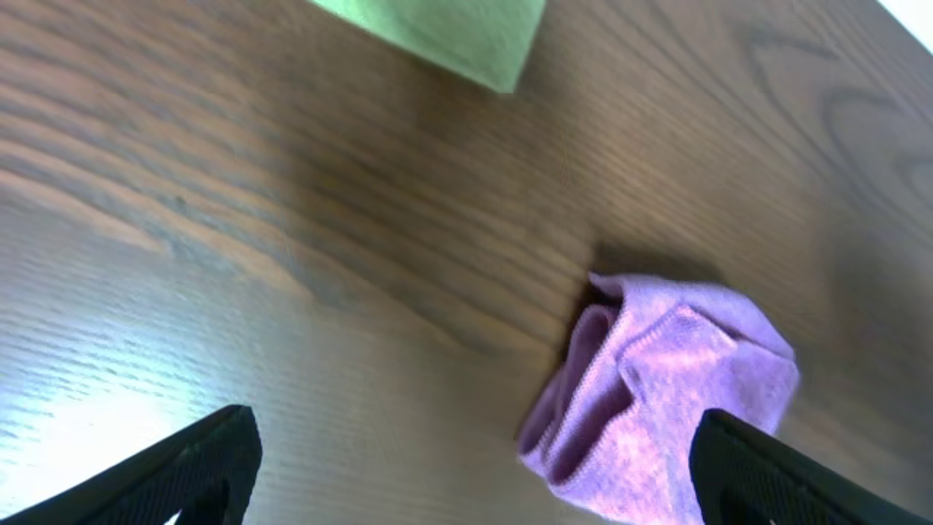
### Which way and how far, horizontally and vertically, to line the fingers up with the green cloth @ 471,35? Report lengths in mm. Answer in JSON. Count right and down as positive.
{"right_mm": 1, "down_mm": -71}

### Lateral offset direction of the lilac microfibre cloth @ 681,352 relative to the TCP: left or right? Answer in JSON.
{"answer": "right"}

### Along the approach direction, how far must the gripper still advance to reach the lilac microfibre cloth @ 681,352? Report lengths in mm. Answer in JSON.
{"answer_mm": 123}

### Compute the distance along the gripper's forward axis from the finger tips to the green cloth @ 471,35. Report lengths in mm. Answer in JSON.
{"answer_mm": 168}

